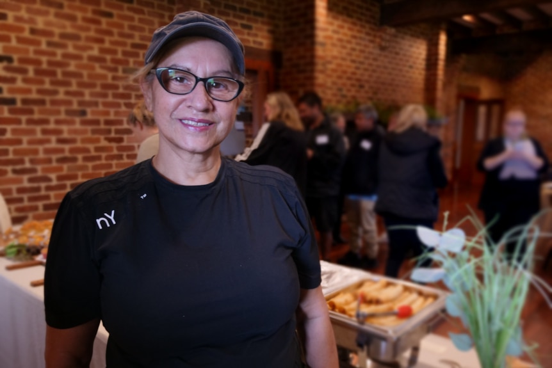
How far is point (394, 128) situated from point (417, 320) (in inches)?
59.6

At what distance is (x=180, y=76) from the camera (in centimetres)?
76

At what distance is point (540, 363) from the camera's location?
0.63 meters

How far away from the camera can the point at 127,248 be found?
73cm

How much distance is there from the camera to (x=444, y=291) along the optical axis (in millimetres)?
766

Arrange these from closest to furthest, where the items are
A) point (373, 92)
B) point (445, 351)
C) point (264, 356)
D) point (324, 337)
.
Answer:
point (264, 356) → point (324, 337) → point (445, 351) → point (373, 92)

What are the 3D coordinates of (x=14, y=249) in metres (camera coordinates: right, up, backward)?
(-1.06, -0.27, -1.64)

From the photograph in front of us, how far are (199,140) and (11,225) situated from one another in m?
1.52

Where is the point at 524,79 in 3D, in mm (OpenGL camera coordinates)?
(468, 197, -760)

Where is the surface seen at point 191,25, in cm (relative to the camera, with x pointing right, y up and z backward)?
(-15, 29, -74)

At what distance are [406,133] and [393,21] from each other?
4.01 ft

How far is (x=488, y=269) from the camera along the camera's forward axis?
23.3 inches

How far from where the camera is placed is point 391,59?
1584 mm

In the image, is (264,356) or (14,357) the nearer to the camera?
(264,356)

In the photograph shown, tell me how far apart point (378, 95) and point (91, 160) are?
6.82ft

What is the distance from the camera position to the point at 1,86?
157 centimetres

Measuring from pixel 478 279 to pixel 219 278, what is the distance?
44 cm

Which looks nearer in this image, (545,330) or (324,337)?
(545,330)

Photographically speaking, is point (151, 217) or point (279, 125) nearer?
point (151, 217)

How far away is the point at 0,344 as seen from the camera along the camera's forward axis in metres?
1.48

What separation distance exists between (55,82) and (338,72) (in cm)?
148

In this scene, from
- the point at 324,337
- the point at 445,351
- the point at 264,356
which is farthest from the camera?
the point at 445,351

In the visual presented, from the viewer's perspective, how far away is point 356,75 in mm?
2256
